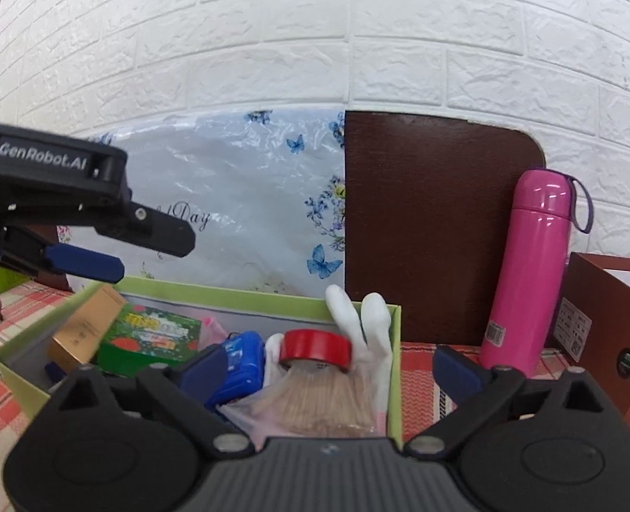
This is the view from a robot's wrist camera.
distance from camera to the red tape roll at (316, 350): 7.1 inches.
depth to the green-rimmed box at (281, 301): 10.1 inches.
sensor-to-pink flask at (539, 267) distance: 9.6 inches.
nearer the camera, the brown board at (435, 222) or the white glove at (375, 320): The white glove.
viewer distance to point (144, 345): 6.8 inches.
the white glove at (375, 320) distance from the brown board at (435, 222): 6.2 inches.
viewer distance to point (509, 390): 2.8 inches.
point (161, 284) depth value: 11.0 inches.
